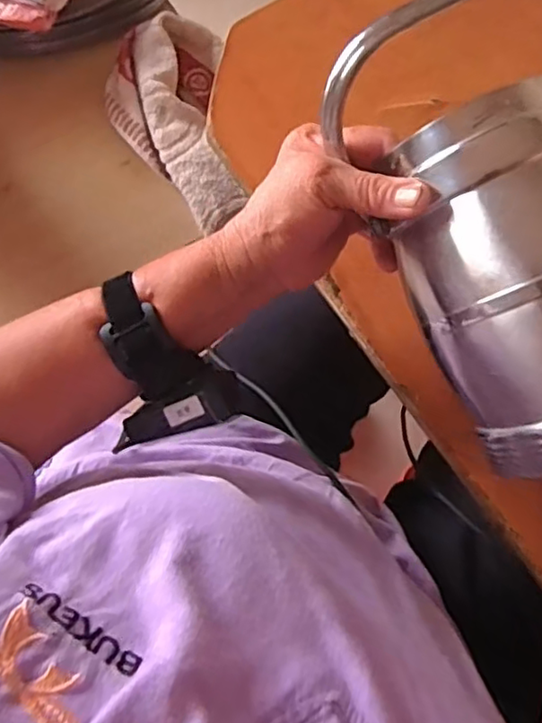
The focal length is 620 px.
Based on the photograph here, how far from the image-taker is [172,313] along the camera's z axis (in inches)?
14.23

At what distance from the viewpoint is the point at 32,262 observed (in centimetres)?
66.3

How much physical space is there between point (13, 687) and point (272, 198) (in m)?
0.24

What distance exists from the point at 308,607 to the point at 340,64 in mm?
258

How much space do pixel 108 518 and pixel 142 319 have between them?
0.11 metres

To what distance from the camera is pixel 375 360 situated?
1.427ft

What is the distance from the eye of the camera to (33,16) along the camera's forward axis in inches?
24.05

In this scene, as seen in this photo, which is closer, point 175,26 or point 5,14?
point 5,14

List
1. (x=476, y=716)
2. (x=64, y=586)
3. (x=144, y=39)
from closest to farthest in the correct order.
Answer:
(x=64, y=586) < (x=476, y=716) < (x=144, y=39)

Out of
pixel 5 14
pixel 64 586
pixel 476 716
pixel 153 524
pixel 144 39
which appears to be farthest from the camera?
pixel 144 39

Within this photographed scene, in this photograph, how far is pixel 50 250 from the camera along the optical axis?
0.67 m

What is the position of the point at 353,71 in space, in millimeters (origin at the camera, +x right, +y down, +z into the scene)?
(42, -152, 300)

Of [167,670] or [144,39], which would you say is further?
[144,39]

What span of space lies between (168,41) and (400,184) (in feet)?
1.58

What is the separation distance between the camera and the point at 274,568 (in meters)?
0.29

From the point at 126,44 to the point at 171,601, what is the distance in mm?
644

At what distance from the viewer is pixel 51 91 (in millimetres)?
693

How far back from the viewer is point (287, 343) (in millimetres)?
550

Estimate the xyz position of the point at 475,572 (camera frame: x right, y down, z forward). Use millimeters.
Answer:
(161, 158, 534)

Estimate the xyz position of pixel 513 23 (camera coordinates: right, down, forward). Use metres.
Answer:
(0.203, -0.285, 0.482)

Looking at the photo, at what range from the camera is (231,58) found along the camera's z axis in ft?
1.52

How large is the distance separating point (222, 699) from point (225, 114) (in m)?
0.38
